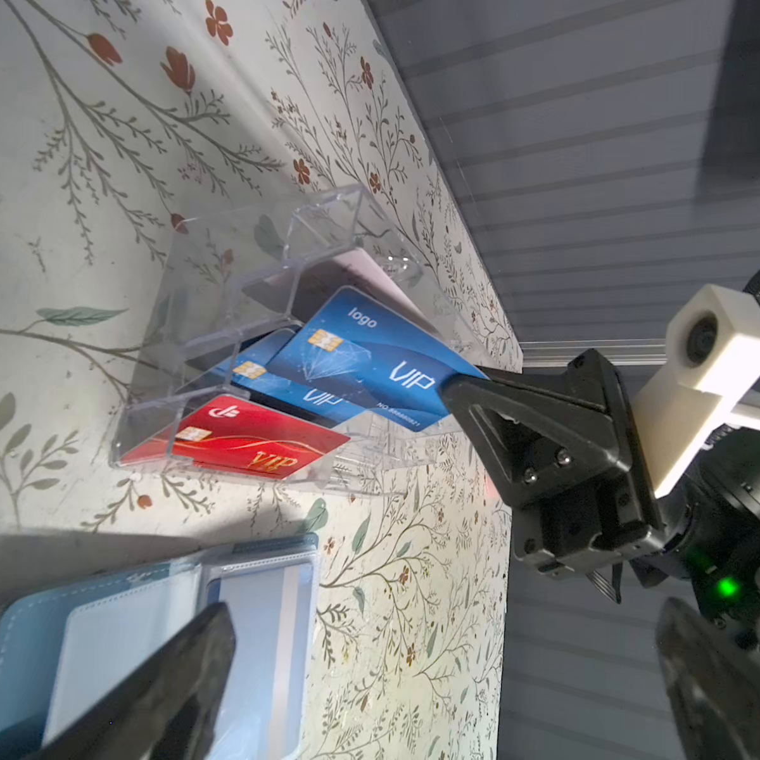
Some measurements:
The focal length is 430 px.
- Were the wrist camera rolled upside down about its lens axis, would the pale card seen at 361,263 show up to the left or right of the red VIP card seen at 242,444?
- left
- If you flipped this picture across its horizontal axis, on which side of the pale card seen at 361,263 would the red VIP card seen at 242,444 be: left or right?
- left
